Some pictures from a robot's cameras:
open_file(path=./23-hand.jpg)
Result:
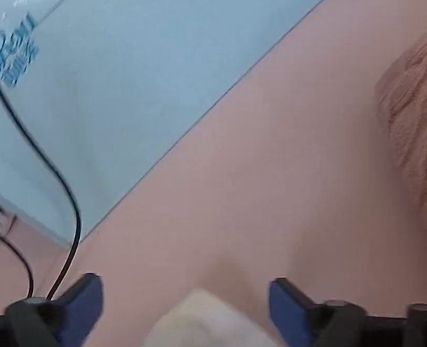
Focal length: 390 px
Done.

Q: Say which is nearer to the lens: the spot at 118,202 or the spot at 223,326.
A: The spot at 223,326
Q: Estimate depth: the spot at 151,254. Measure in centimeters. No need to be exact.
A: Approximately 24 cm
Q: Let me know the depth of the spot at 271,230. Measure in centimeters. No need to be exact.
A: Approximately 20 cm
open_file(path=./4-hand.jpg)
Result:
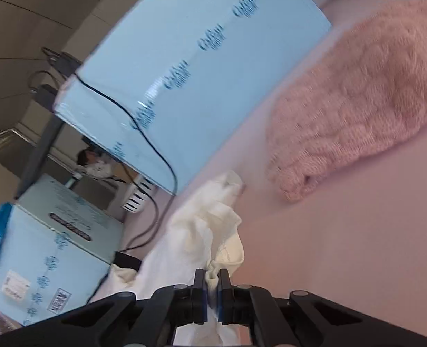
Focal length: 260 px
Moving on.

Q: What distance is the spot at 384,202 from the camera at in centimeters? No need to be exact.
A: Approximately 14 cm
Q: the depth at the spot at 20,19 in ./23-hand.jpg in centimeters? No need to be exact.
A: Approximately 21 cm
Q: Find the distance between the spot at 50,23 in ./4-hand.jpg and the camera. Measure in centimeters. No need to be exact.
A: Approximately 237 cm
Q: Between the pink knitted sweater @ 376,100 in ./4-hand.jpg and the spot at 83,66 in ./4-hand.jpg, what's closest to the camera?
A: The pink knitted sweater @ 376,100 in ./4-hand.jpg
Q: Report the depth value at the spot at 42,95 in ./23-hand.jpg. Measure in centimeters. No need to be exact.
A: Approximately 23 cm
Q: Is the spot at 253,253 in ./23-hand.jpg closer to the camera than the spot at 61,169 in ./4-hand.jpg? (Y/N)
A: Y
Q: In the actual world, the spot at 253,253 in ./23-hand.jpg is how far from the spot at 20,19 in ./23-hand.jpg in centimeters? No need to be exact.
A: Approximately 20 cm
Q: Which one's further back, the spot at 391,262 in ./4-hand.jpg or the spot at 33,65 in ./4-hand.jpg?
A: The spot at 33,65 in ./4-hand.jpg
